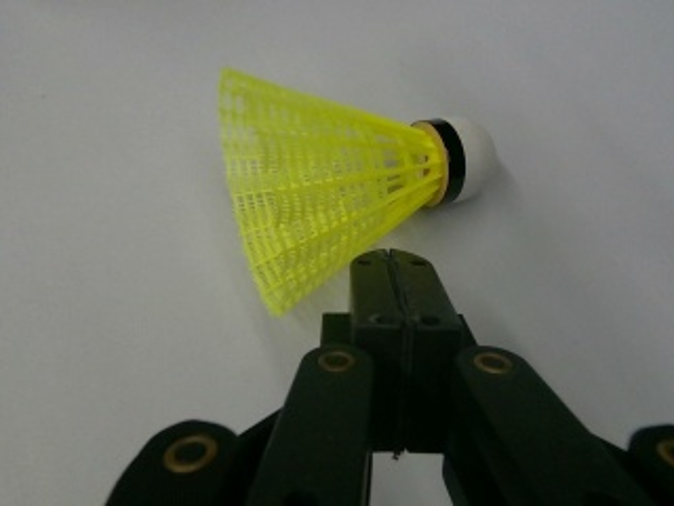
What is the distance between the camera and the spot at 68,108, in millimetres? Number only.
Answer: 177
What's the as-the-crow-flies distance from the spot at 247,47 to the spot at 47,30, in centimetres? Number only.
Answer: 8.7
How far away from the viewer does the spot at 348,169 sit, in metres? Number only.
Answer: 0.123
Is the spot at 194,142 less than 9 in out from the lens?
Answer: Yes.
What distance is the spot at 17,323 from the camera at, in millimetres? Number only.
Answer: 149
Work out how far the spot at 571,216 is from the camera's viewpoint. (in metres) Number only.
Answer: 0.148
